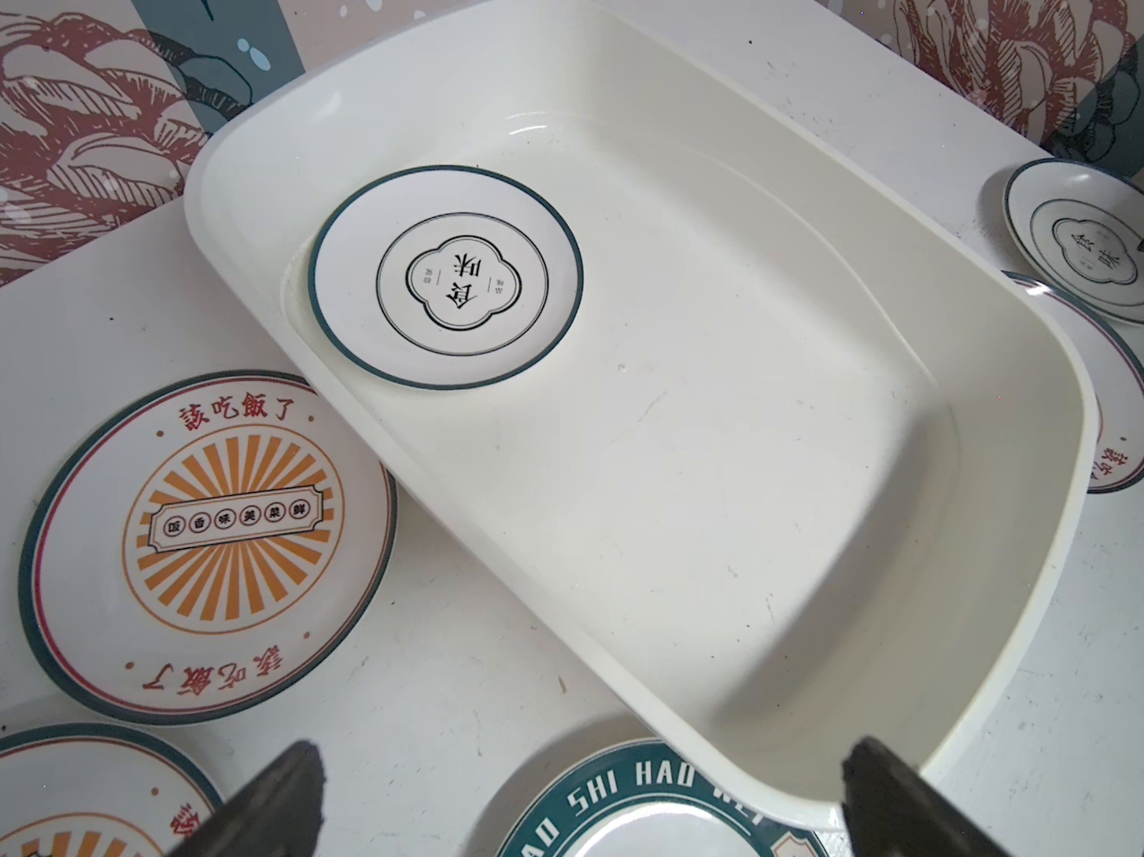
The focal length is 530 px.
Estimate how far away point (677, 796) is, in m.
0.264
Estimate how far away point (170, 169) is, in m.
0.380
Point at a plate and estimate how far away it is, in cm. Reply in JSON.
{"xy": [215, 522], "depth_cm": 29.4}
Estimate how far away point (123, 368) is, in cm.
32.8
